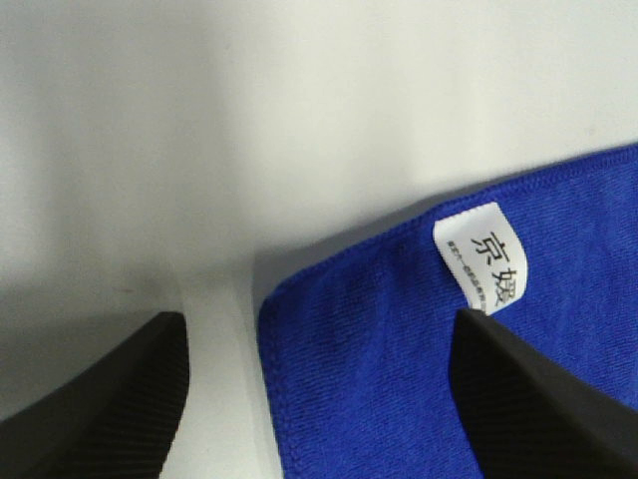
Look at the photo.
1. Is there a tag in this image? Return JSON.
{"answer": true}
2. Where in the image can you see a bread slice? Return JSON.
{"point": null}
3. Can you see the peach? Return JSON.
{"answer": false}
